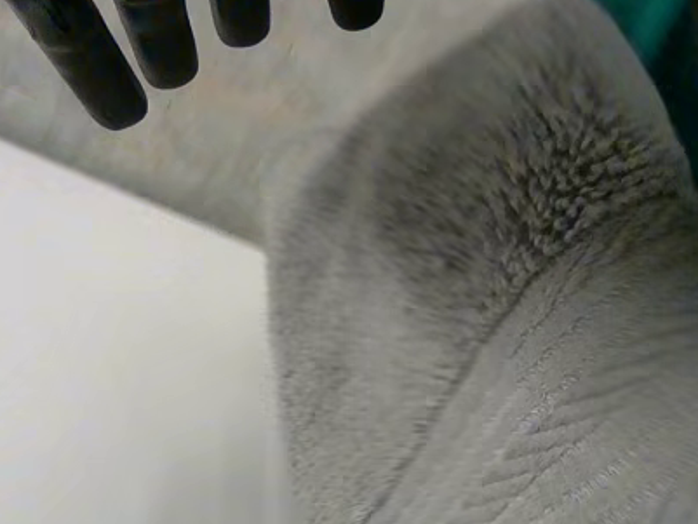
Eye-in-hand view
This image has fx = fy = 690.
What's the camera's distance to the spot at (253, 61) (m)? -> 0.485m
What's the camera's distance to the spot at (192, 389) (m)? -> 0.382m
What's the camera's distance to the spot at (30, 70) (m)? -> 0.469m
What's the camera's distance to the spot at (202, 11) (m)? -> 0.469m
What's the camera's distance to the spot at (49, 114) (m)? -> 0.480m
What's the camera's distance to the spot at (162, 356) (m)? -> 0.391m
